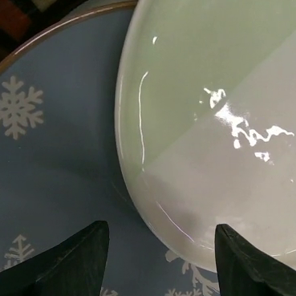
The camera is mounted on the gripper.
[INFO] end effector to the snowflake plate located at (39, 180) axial: 16 mm
[INFO] the snowflake plate located at (39, 180) left-right relation to gripper: left
